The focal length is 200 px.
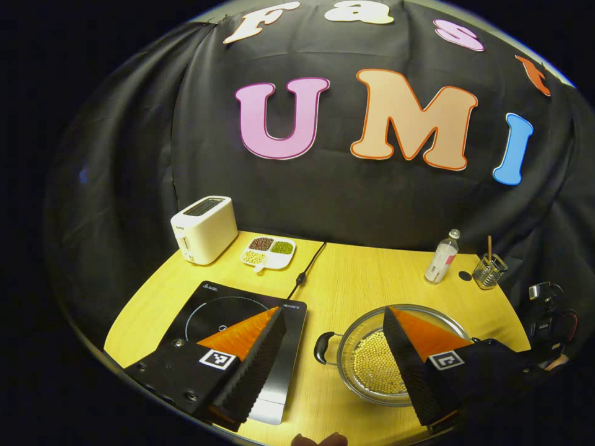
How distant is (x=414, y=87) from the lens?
1.057 ft

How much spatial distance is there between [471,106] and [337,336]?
2.417 ft

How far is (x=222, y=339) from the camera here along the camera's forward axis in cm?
9.5

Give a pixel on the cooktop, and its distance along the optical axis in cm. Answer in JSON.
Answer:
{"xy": [223, 310], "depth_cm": 35.5}

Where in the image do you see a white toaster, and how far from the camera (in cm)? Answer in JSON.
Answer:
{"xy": [203, 229], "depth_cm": 50.8}

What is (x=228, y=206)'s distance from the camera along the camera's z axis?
0.61 metres

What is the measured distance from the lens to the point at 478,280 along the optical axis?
39.0cm

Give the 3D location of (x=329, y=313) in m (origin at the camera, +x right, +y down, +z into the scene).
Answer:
(0.065, 0.233, 0.403)

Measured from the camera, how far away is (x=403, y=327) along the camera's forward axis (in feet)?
0.33

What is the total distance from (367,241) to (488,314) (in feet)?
1.58

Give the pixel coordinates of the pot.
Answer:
(365, 365)

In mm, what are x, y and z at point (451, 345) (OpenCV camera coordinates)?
(79, 78, 62)

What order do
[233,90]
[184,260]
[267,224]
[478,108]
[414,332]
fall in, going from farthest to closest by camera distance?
[267,224] → [184,260] → [233,90] → [478,108] → [414,332]

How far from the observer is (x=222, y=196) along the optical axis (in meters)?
0.68

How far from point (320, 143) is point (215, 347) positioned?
53.9 cm

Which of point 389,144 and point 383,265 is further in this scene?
point 383,265

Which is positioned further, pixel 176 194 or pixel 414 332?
pixel 176 194

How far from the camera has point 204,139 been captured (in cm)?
60.2

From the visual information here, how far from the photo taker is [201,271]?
54.0 centimetres

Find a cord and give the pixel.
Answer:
(308, 266)

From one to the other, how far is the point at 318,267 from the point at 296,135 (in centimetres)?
43.4
